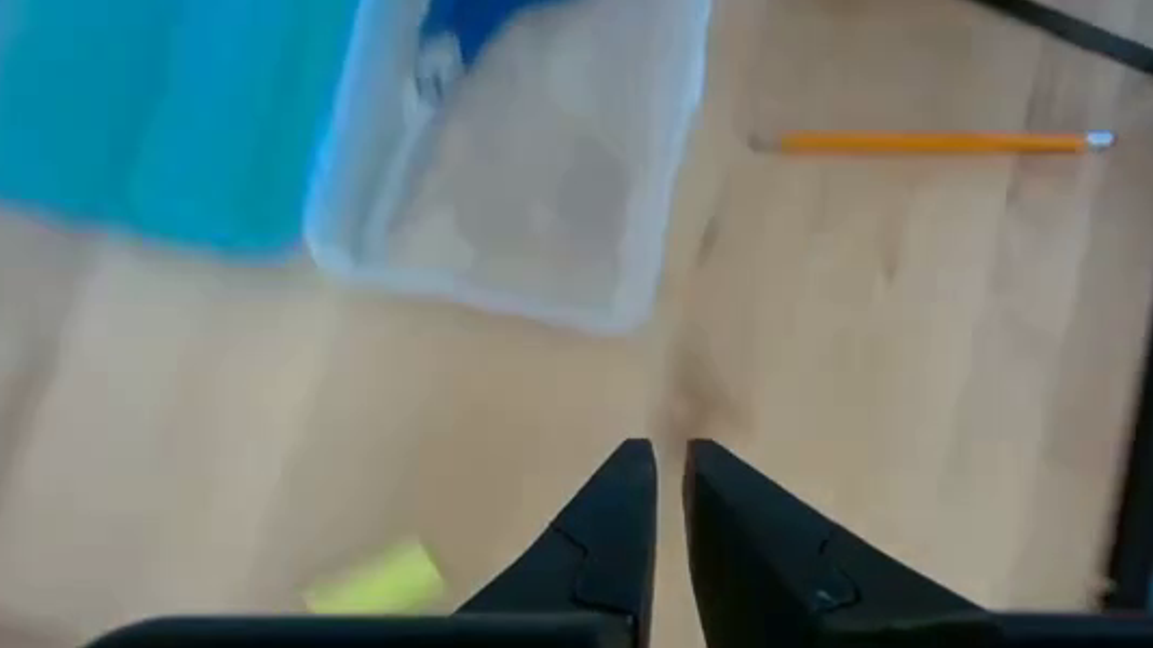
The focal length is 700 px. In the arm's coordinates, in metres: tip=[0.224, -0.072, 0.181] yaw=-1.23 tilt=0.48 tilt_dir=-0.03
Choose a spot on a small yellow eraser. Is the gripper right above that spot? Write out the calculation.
Small yellow eraser: at (378, 579)
Where the gripper would land: (538, 443)
Offset right in the picture ~ -0.065 m
Offset up in the picture ~ -0.054 m
Picture right, in the arm's axes = (cos(yaw), sin(yaw)) = (cos(-1.23), sin(-1.23)) = (0.334, -0.942)
Picture up, in the arm's axes = (-sin(yaw), cos(yaw)) = (0.942, 0.334)
Move = offset right * picture right + offset up * picture up = -0.065 * (0.334, -0.942) + (-0.054) * (0.942, 0.334) = (-0.073, 0.043) m
Target = tip + move = (0.224, -0.072) + (-0.073, 0.043) = (0.151, -0.029) m
Length of the move = sqrt((-0.073)**2 + 0.043**2) = 0.085 m
Lined up (within 0.02 m)? 0.085 >= 0.02, so no
